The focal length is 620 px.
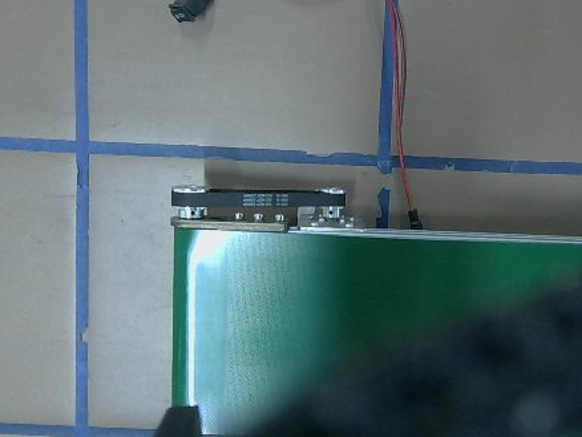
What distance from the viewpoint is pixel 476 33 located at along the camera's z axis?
469 mm

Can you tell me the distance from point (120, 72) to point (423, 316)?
0.30 metres

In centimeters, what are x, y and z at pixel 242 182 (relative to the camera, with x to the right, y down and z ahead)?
(-3.9, -2.9, 49.6)

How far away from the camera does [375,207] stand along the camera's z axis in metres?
0.49

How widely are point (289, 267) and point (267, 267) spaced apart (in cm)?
1.5

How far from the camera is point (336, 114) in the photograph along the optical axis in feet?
1.59

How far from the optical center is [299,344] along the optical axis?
44.3 cm

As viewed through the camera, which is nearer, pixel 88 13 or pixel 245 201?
pixel 245 201

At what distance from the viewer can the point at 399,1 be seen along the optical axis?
468 millimetres

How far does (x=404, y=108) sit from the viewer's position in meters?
0.48

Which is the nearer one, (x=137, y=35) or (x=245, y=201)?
(x=245, y=201)

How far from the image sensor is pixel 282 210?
44.8 cm

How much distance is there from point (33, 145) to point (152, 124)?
94 millimetres

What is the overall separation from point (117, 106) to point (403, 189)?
0.771 feet

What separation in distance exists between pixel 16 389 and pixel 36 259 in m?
0.11

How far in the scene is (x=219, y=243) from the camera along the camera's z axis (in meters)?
0.43

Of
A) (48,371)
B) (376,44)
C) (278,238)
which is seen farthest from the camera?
(48,371)

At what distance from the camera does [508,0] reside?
464 millimetres

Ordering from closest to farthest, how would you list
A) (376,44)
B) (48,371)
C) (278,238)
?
(278,238), (376,44), (48,371)

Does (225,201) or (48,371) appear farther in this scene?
(48,371)

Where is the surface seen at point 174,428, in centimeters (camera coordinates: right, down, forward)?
(-2.5, 4.5, 13.7)

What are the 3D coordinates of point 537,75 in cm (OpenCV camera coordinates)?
(19.5, -11.4, 47.2)

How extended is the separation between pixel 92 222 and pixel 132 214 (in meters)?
0.03
